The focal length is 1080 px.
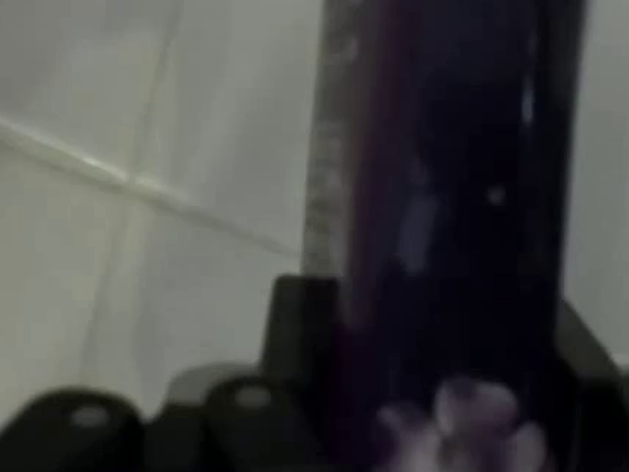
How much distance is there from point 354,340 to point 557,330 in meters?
0.033

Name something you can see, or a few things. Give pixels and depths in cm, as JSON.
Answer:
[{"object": "purple bottle", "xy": [471, 58], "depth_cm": 12.6}]

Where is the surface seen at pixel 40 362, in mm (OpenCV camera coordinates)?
(-60, 28, 232)

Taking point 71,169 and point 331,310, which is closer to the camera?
point 331,310

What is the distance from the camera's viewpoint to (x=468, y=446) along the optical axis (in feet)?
0.428

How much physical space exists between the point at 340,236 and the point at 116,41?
121mm

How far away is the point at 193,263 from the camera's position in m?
0.270

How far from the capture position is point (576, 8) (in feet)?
0.428

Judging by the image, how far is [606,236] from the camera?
264 mm

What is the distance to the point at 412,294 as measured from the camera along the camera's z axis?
12.9 centimetres

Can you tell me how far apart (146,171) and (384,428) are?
5.36 inches

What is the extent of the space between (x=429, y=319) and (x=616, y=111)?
0.158 metres

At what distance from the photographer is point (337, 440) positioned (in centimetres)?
13.3

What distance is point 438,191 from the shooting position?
0.420ft

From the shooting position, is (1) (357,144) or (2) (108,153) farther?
(2) (108,153)

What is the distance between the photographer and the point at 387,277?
0.130 metres

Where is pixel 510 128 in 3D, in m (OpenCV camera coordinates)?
(0.023, -0.013, 0.128)

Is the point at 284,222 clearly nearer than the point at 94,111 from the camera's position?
No
